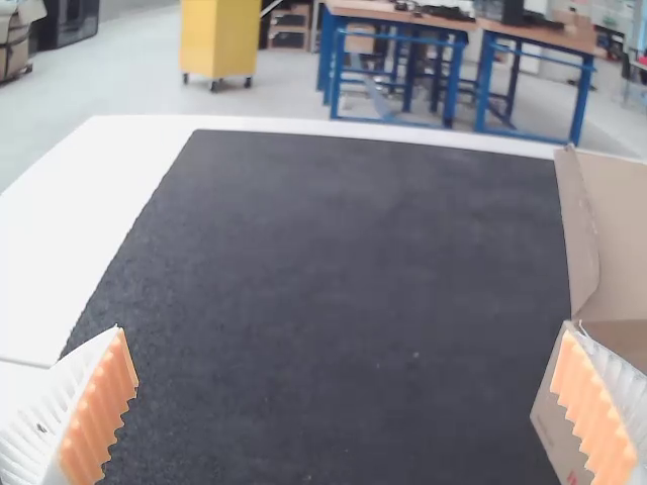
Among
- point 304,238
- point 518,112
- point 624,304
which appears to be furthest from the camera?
point 518,112

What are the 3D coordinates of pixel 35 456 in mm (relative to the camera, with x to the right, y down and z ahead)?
(-57, 37, 80)

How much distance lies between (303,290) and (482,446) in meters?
0.231

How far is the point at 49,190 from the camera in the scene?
66.7 centimetres

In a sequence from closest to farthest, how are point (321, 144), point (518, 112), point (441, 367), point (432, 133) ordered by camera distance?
point (441, 367)
point (321, 144)
point (432, 133)
point (518, 112)

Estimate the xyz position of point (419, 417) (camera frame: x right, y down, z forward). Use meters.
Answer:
(0.050, 0.117, 0.380)

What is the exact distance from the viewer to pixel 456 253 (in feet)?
2.021

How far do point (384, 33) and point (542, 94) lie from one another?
2.858m

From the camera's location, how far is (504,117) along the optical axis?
11.741ft

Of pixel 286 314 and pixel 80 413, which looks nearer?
pixel 80 413

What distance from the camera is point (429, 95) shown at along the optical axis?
13.413ft

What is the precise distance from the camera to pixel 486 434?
368 mm

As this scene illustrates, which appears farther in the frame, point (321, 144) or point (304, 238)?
point (321, 144)

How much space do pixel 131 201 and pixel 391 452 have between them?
472 millimetres

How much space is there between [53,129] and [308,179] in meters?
3.154

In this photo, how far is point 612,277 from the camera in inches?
13.87

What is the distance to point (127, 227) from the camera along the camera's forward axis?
1.941 feet

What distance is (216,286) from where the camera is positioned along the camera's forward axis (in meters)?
0.506

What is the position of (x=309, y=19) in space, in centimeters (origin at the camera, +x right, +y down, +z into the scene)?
(-42.6, -256.4, 565.4)

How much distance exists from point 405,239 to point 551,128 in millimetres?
3582

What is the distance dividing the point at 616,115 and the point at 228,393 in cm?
573.5

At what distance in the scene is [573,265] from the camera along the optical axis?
1.104ft

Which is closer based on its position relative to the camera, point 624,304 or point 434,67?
point 624,304
